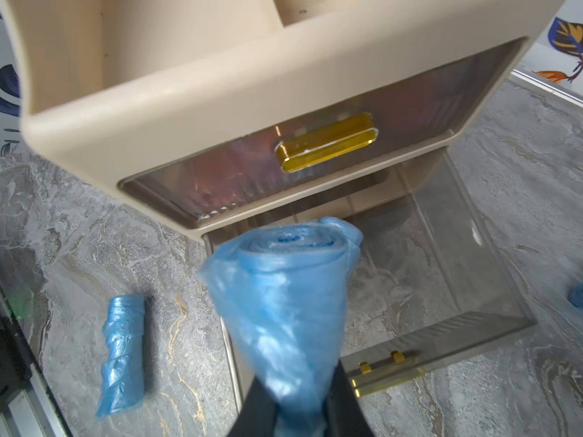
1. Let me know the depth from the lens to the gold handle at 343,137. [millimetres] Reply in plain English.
The gold handle at 343,137 has a depth from the camera of 118 mm.
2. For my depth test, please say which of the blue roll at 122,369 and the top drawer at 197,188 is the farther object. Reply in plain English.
Of the blue roll at 122,369 and the top drawer at 197,188, the one sitting further away is the blue roll.
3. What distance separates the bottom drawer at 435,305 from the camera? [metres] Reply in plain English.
The camera sees the bottom drawer at 435,305 at a depth of 0.277 m.
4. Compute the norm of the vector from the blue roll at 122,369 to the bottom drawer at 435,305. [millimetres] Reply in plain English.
The vector from the blue roll at 122,369 to the bottom drawer at 435,305 has a length of 347 mm.
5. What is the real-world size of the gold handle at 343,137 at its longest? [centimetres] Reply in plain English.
Judging from the image, the gold handle at 343,137 is about 4.8 cm long.
